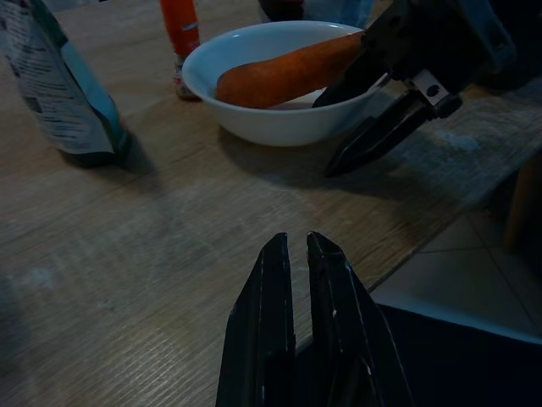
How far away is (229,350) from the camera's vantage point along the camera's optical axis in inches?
2.69

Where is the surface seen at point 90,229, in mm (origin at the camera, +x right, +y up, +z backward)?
(-115, -15, -215)

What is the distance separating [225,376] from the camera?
0.063 metres

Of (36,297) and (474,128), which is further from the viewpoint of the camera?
(474,128)

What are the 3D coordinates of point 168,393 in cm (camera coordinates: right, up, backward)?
(-4.6, -8.3, -14.9)

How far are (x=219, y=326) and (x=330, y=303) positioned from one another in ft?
0.360

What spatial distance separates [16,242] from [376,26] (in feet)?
0.838

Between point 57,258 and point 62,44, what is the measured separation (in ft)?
0.403

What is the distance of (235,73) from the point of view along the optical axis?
251 millimetres

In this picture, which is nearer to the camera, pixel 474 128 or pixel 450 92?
pixel 450 92

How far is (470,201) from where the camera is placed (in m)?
0.220

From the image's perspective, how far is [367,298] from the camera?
7.5 centimetres

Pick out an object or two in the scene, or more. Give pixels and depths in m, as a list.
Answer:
- orange carrot (287,74): 0.244 m

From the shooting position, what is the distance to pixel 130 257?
0.199m

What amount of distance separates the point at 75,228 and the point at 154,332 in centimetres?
9.5

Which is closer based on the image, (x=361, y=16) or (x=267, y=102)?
(x=267, y=102)

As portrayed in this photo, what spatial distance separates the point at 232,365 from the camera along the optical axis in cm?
6.4

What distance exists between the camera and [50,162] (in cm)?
26.4
